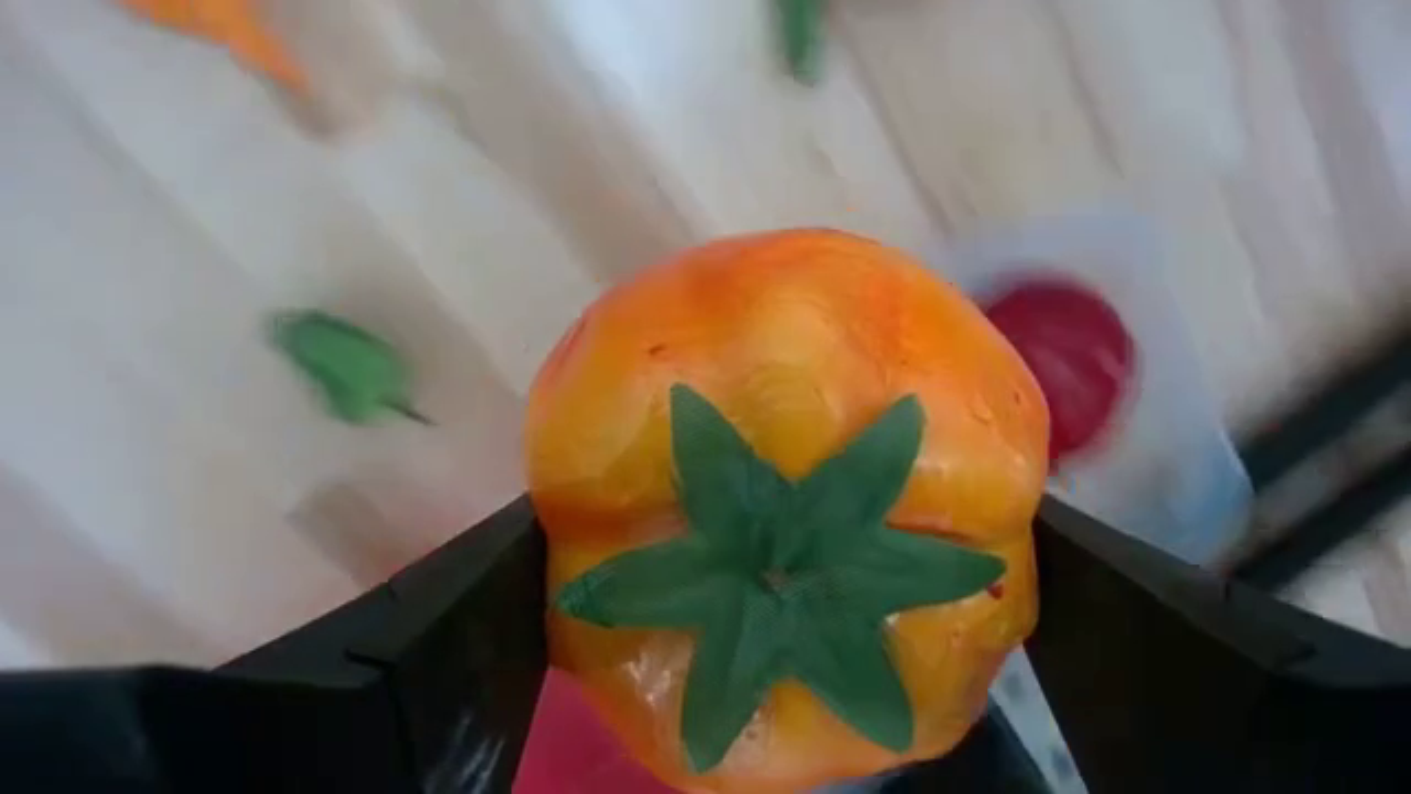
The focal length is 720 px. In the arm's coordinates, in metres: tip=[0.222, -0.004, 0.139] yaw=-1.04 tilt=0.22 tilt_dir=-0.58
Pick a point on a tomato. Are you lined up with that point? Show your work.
Tomato: pixel (790, 331)
Going straight down, the gripper lands at: (782, 522)
Gap right in the picture ≈ -0.006 m
Gap up in the picture ≈ 0.034 m
Picture right, in the arm's axes = (cos(yaw), sin(yaw)) = (cos(-1.04), sin(-1.04)) = (0.506, -0.862)
Picture up, in the arm's axes = (-sin(yaw), cos(yaw)) = (0.862, 0.506)
Move = gap right * picture right + gap up * picture up = -0.006 * (0.506, -0.862) + 0.034 * (0.862, 0.506) = (0.026, 0.022) m
Goal = tip + move = (0.222, -0.004) + (0.026, 0.022) = (0.248, 0.018) m
Length of the move = sqrt(0.026^2 + 0.022^2) = 0.034 m
Lined up (within 0.02 m)? 0.034 >= 0.02, so no
